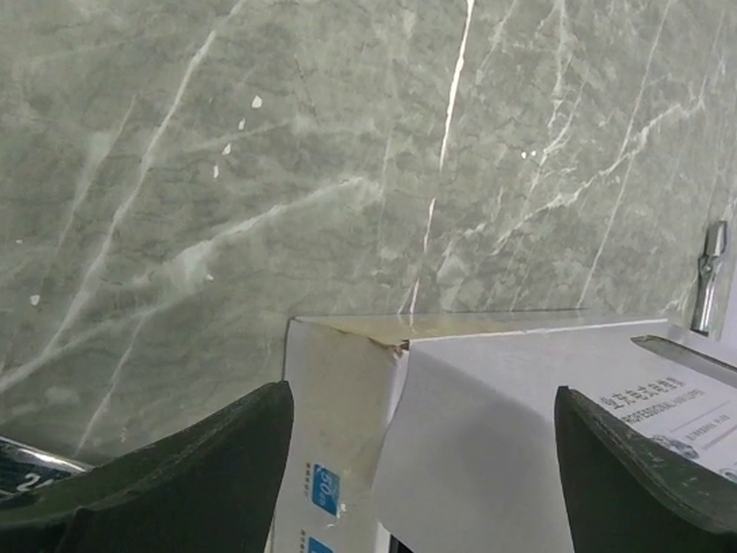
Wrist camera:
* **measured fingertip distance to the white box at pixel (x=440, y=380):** 2.8 centimetres
